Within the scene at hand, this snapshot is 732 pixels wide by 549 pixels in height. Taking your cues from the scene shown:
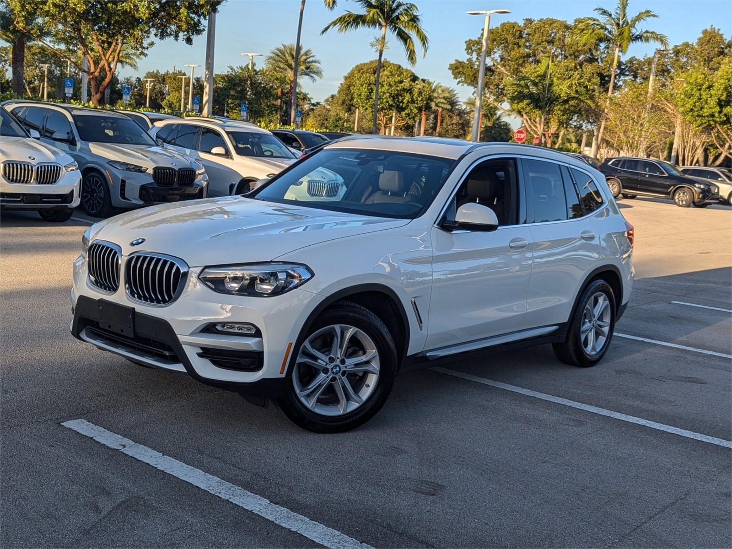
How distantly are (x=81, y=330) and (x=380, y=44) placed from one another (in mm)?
39694

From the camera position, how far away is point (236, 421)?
4.78 metres

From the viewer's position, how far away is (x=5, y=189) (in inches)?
442

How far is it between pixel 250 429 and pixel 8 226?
27.7 feet

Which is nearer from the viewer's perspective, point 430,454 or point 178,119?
point 430,454

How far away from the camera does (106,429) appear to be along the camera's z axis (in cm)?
444

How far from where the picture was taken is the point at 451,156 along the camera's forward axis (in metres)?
5.72

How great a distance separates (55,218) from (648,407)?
964cm

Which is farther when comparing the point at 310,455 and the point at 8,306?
the point at 8,306

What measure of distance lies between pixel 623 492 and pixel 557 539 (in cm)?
80

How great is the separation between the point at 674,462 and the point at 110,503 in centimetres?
321

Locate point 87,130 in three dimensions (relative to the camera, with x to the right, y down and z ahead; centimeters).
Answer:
(-471, -243, 1383)

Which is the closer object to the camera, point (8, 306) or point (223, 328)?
point (223, 328)

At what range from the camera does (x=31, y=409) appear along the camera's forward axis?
4.64 meters

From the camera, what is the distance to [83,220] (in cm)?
1312

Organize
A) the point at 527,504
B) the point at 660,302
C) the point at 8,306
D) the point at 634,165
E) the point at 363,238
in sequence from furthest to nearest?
the point at 634,165 > the point at 660,302 > the point at 8,306 > the point at 363,238 > the point at 527,504

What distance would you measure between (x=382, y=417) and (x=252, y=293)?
134 centimetres

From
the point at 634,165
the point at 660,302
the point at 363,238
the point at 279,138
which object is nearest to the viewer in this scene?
the point at 363,238

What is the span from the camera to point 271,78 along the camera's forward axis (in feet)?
213

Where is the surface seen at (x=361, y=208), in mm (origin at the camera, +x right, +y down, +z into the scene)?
(-32, -438, 5457)

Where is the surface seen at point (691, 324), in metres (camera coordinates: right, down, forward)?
(3.68, 0.57, 9.23)

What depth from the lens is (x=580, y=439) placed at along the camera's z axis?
16.6ft

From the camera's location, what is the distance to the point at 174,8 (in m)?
28.0
